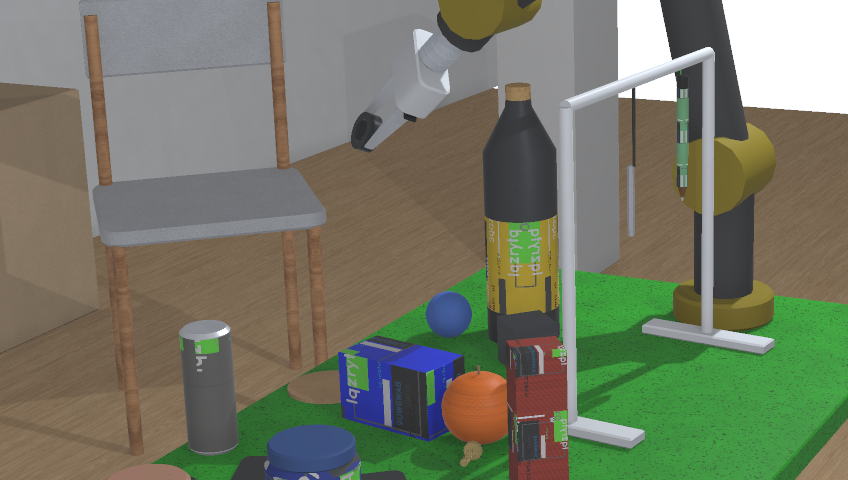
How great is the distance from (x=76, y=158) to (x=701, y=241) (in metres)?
2.436

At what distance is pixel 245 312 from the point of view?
4364 mm

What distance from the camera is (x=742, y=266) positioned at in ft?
7.107

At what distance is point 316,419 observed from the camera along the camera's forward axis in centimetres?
194.0

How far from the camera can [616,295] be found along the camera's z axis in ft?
7.593

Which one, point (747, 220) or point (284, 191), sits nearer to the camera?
point (747, 220)

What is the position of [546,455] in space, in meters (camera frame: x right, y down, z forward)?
(0.111, 0.195, 1.607)

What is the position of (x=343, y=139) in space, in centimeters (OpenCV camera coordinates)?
(-27.5, -34.4, 608.1)

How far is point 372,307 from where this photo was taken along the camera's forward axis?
4363mm

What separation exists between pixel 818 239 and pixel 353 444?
340.8 centimetres

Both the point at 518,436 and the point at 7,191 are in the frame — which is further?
the point at 7,191

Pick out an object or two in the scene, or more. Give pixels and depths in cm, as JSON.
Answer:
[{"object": "jar", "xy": [312, 454], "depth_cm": 153.6}, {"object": "coaster", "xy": [316, 388], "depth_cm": 202.0}]

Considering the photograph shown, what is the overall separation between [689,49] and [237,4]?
1.784 metres

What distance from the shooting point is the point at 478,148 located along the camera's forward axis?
19.490 feet

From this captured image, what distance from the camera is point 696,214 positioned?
85.54 inches

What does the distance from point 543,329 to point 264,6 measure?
1855mm

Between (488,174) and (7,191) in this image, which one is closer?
(488,174)

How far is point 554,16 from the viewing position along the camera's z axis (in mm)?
4274
